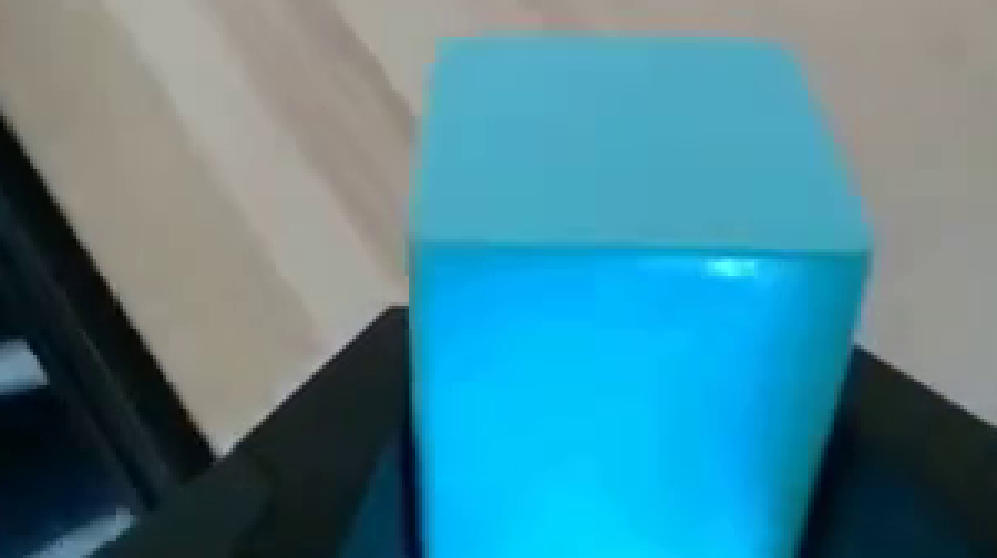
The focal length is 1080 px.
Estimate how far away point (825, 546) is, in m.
0.08
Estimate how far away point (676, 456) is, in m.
0.08
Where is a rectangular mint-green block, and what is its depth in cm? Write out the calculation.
Position in the image: (639, 237)
Endpoints: (417, 400), (839, 400)
Size in pixels = 839 − 417 = 422 px
True size ≈ 2.9 cm
Distance from the camera = focal length × true size ÷ size in pixels = 1080 × 2.9 ÷ 422 = 7.4 cm
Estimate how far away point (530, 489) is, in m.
0.08
